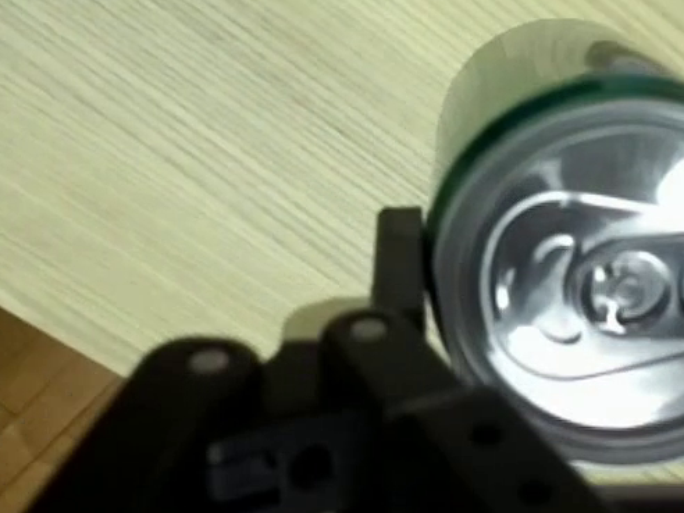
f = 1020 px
Between the surface at (x=288, y=367) and the surface at (x=405, y=416), which is at greater depth? Tell me briefly. -> That's the surface at (x=288, y=367).
Between the surface at (x=384, y=216) and the surface at (x=250, y=41), which is at greater depth? Tell me briefly. -> That's the surface at (x=250, y=41).
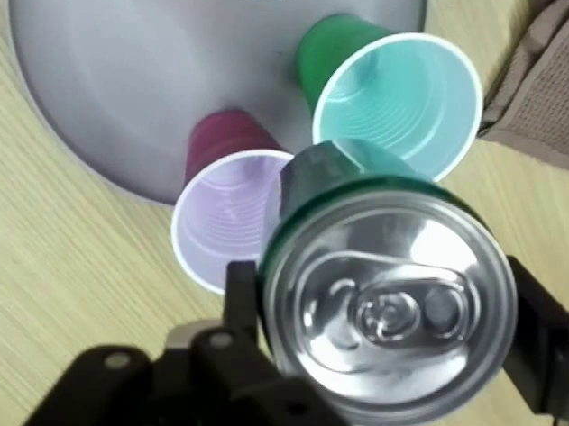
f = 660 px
Between the surface at (x=234, y=394) and the magenta cup at (x=223, y=210), which is at greater depth? Tell me briefly. -> That's the magenta cup at (x=223, y=210).
